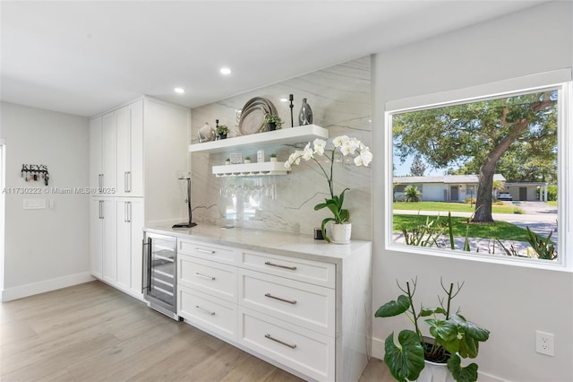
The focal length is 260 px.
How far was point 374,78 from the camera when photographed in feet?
7.08

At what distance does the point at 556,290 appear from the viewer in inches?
61.2

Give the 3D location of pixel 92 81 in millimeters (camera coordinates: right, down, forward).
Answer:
(-1935, -1095, 2637)

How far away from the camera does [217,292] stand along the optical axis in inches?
89.0

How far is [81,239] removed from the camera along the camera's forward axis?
3889mm

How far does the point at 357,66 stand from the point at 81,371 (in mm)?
3176

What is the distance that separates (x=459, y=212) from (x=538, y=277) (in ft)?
1.84

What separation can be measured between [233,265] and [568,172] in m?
2.30

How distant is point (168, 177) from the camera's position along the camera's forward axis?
3.25 metres

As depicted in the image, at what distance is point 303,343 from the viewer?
1.79 m

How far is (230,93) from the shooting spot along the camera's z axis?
9.90ft

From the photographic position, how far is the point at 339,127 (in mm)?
2307

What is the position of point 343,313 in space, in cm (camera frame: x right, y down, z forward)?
(36, 77, 165)

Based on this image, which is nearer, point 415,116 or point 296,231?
point 415,116

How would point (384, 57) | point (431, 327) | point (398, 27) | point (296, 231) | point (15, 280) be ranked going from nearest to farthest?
point (431, 327)
point (398, 27)
point (384, 57)
point (296, 231)
point (15, 280)

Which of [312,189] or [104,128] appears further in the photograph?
[104,128]

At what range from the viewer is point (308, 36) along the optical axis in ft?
6.23

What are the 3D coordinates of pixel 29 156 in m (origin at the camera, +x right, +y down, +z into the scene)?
(-3.33, -0.45, 3.43)

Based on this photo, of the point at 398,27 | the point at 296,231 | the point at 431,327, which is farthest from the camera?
the point at 296,231

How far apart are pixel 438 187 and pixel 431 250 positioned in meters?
0.48

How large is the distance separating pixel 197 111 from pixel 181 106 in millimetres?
206

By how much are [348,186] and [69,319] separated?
123 inches

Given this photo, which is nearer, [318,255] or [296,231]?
[318,255]
